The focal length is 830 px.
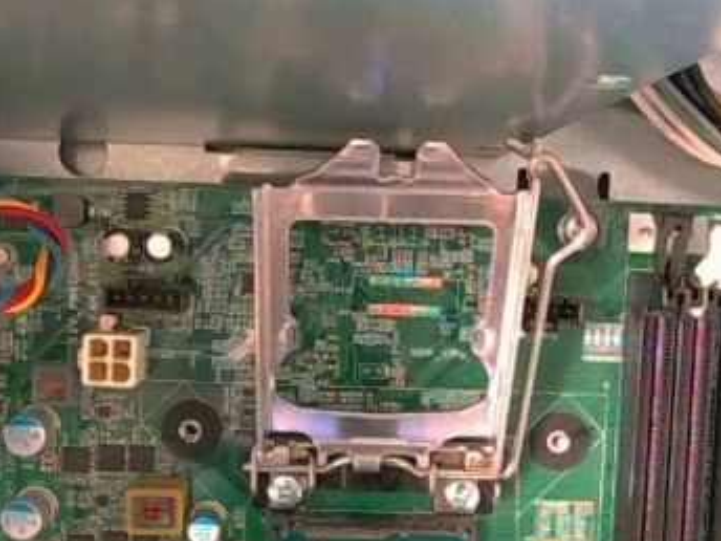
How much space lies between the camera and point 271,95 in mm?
120

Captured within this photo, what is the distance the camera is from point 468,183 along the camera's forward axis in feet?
0.466

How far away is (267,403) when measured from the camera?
16.1cm

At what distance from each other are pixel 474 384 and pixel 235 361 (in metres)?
0.050

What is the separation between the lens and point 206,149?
0.575 feet

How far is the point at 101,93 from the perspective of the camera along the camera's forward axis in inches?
4.69

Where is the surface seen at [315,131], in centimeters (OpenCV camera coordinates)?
(-0.8, -2.5, 15.1)

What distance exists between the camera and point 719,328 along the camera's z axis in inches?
6.78

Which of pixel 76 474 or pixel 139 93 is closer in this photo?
pixel 139 93

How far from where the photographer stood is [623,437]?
17.3 centimetres

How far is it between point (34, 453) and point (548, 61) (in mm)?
128

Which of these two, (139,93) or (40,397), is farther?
(40,397)

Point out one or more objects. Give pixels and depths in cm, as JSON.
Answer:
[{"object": "green motherboard", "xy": [78, 485], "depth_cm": 16.6}]

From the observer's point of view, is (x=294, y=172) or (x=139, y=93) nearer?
(x=139, y=93)

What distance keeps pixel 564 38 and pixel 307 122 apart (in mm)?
65

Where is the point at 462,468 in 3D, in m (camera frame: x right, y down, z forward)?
(0.021, 0.040, 0.168)

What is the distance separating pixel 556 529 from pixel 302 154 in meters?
0.095

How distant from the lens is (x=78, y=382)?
0.541 feet
